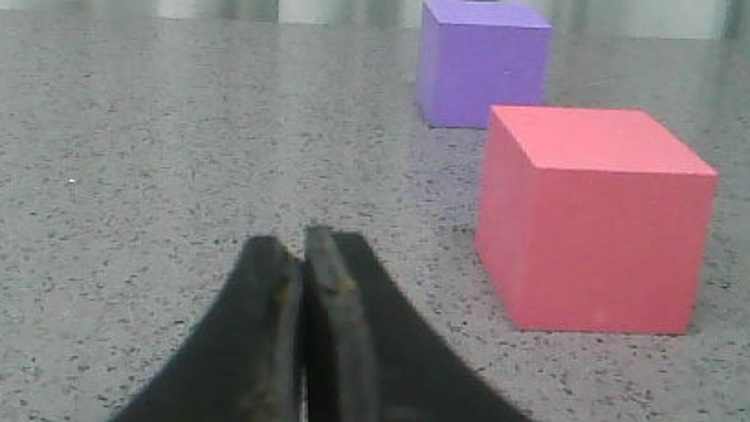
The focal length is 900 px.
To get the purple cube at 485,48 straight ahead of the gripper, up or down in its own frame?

down

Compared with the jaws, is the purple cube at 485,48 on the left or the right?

right

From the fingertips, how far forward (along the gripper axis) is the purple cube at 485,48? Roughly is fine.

around 36 centimetres

